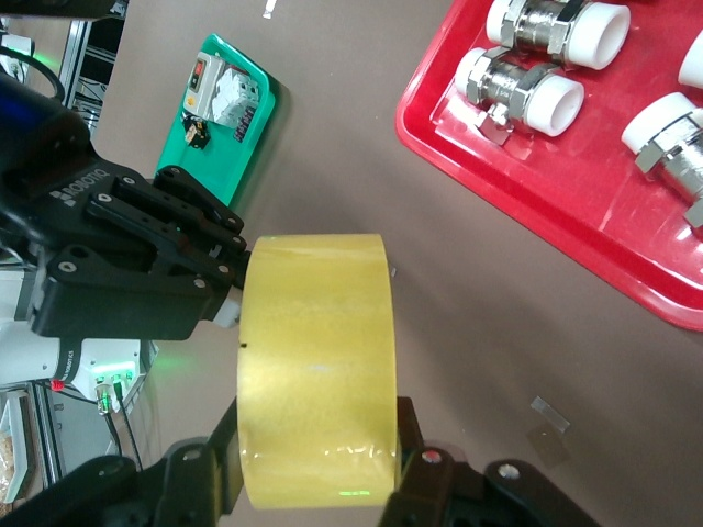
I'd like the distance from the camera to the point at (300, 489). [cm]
13
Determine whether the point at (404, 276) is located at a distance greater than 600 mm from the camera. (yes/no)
No.
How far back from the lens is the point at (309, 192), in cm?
57
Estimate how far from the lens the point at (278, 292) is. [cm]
14
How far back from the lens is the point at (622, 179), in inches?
12
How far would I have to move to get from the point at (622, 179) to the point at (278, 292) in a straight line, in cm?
30
